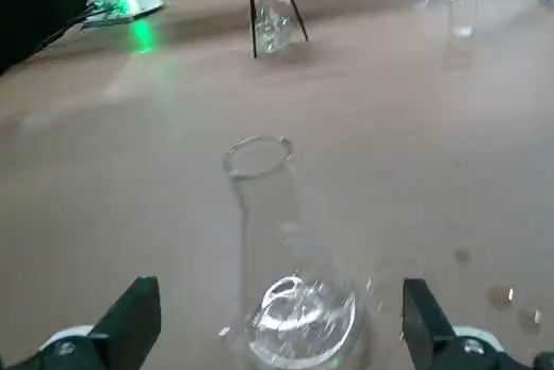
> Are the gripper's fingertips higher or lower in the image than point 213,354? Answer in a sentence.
In the image, the gripper's fingertips appear higher than point 213,354.
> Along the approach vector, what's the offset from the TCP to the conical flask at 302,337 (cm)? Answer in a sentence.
The axial distance from the jaws to the conical flask at 302,337 is 11 centimetres.
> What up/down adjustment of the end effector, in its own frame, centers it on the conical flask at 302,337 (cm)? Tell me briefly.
It's 9 centimetres down.
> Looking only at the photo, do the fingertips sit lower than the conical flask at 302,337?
No.
